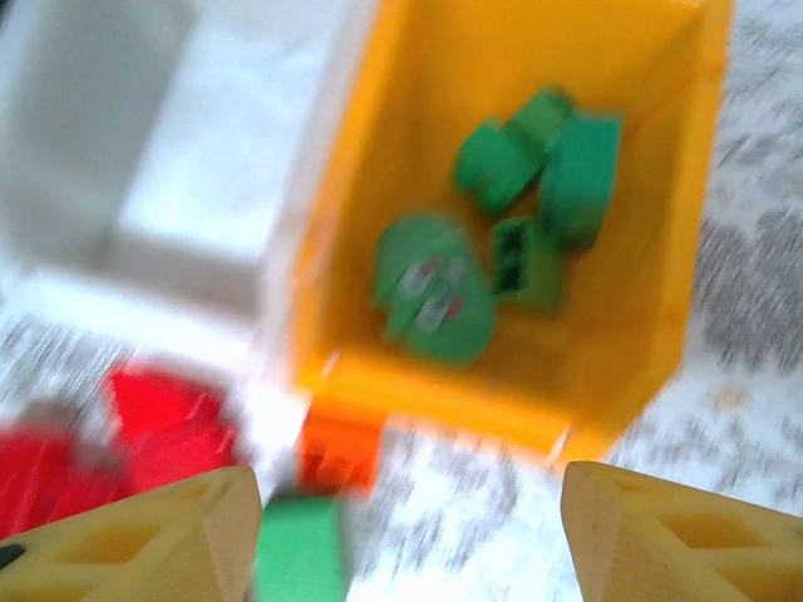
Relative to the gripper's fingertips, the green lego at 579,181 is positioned 6 cm to the right, 4 cm up and 11 cm forward.
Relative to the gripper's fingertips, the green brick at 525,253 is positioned 5 cm to the right, 0 cm up and 12 cm forward.
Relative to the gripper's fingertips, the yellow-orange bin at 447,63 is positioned 2 cm to the right, 8 cm up and 17 cm forward.
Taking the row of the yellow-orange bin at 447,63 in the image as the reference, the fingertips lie below it.
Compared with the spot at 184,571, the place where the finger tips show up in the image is higher.
